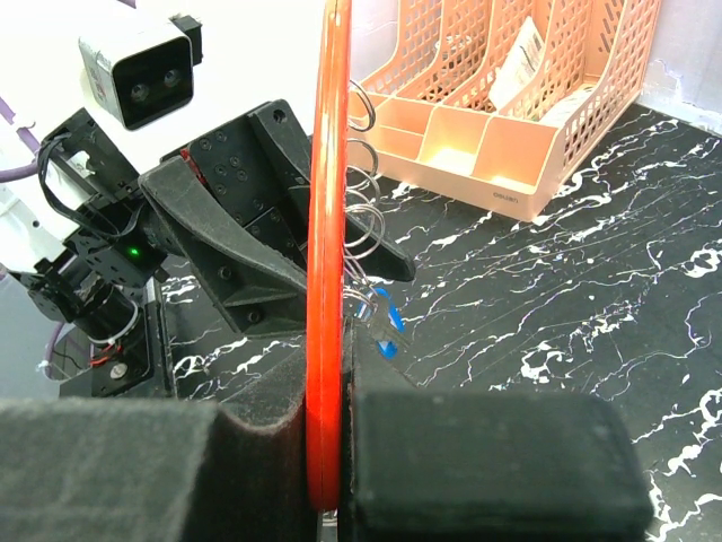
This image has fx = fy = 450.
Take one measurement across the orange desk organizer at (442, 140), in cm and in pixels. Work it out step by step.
Actual size ≈ 34.6 cm
Edge pixels: (386, 63), (618, 116)
Size in the image = √((618 - 386)² + (116 - 63)²) = 238 px
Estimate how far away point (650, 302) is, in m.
0.407
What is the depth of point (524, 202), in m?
0.498
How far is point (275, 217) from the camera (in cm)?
25.4
